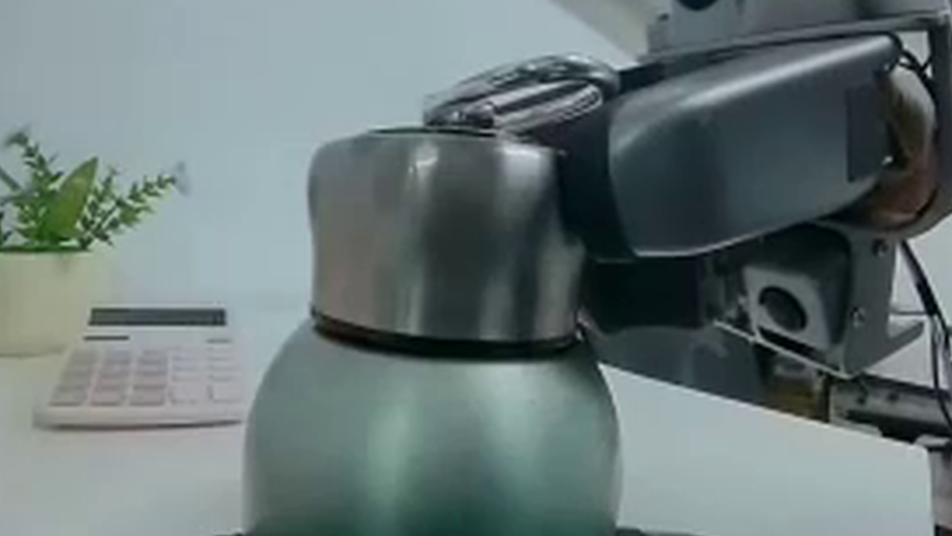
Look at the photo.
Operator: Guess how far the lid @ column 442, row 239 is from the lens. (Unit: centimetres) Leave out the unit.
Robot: 5.5
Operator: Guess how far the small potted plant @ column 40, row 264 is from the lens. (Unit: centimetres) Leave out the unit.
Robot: 35.0
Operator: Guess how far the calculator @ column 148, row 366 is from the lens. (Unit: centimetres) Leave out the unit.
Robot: 30.3
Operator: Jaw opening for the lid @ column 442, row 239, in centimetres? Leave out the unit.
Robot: 3.0
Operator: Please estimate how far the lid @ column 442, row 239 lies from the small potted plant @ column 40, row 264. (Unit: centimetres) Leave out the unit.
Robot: 41.4
